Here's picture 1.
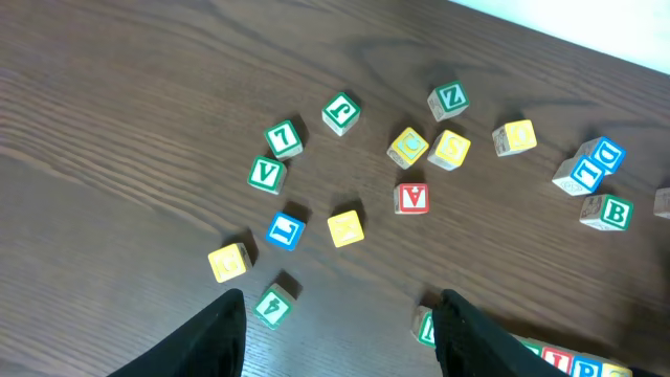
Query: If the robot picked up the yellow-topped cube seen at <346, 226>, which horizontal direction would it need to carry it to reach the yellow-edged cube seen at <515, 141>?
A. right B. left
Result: A
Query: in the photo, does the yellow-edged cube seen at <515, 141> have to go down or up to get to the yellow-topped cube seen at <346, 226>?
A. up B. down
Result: B
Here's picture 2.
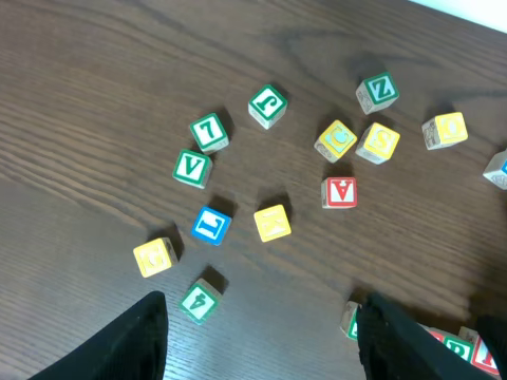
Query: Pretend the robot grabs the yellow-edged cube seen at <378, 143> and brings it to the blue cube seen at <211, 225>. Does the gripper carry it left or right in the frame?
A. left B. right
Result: A
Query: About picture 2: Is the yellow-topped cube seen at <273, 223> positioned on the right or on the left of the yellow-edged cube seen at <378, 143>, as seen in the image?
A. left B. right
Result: A
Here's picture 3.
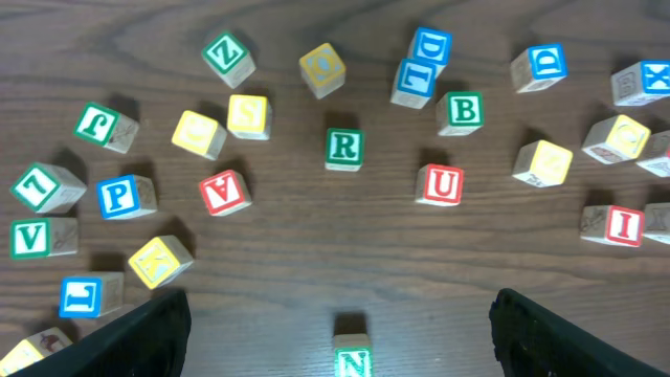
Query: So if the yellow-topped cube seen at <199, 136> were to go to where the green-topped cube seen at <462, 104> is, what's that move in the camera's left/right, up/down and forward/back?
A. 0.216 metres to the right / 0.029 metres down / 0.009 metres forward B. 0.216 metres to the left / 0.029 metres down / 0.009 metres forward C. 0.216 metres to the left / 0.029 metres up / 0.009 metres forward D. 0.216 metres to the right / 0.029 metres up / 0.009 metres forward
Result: D
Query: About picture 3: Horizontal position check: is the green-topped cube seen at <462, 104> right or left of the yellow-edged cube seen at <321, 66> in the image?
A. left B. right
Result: B
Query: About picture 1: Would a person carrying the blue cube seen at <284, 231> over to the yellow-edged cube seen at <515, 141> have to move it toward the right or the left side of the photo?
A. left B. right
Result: B
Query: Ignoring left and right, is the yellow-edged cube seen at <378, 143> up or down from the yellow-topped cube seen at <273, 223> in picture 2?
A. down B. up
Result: B
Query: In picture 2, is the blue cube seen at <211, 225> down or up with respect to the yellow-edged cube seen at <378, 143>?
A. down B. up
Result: A
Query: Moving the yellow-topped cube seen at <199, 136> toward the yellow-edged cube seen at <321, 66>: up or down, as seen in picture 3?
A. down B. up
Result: B
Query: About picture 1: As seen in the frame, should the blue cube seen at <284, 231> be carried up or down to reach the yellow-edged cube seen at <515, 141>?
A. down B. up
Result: B
